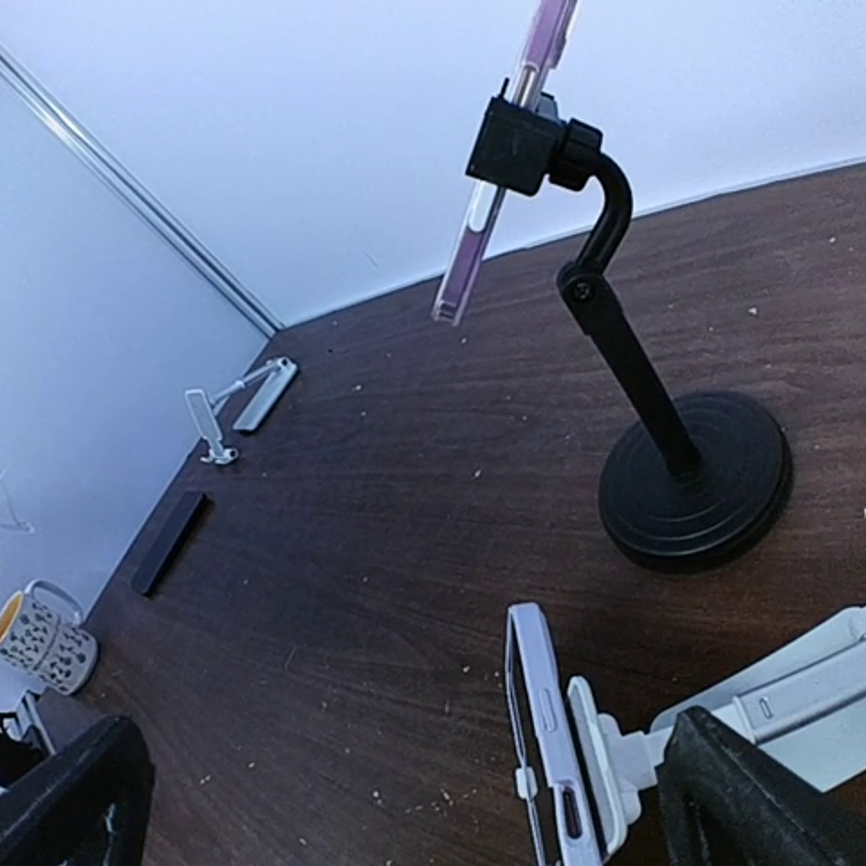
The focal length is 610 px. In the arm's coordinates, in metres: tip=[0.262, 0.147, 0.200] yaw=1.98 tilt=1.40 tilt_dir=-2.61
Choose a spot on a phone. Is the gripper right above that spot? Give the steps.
Phone: pixel (552, 26)
Going straight down, the gripper lands: below the image
Error right in the image ≈ 0.103 m
Error up in the image ≈ 0.156 m
Image right, in the arm's axes = (cos(yaw), sin(yaw)) = (cos(1.98), sin(1.98)) = (-0.398, 0.917)
Image up, in the arm's axes = (-sin(yaw), cos(yaw)) = (-0.917, -0.398)
Move = error right · image right + error up · image up = 0.103 · (-0.398, 0.917) + 0.156 · (-0.917, -0.398) = (-0.184, 0.032) m
New position = tip + move = (0.262, 0.147) + (-0.184, 0.032) = (0.078, 0.179) m
Length of the move = √((-0.184)² + 0.032²) = 0.187 m
Lined up (within 0.02 m)? 0.187 ≥ 0.02, so no
